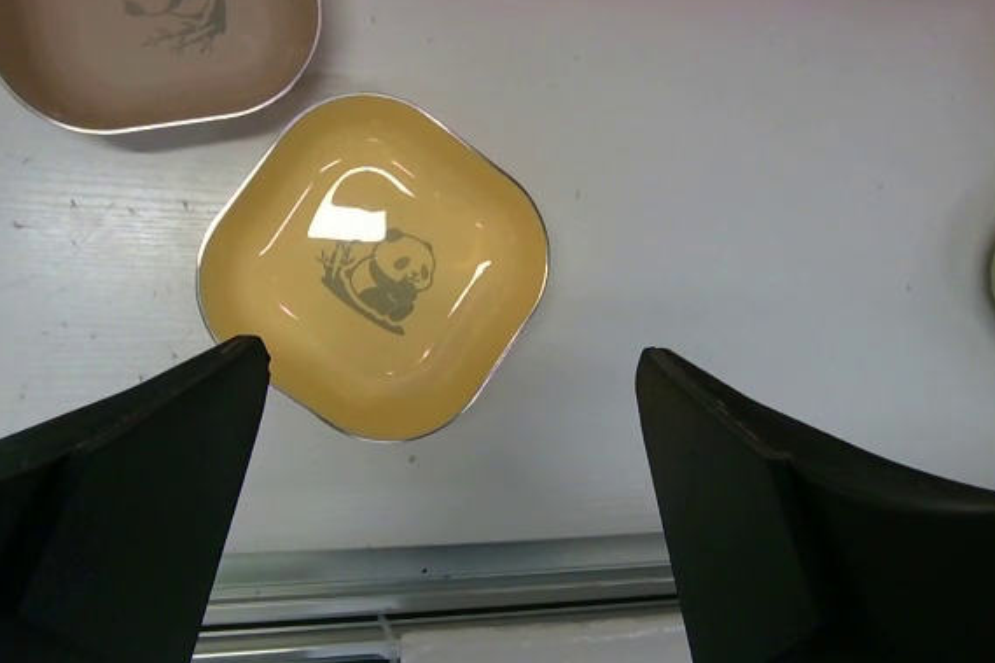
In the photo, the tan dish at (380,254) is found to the left of the gripper.
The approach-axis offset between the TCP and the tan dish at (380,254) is 14.8 cm.
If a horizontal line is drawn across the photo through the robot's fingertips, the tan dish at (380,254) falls above it.
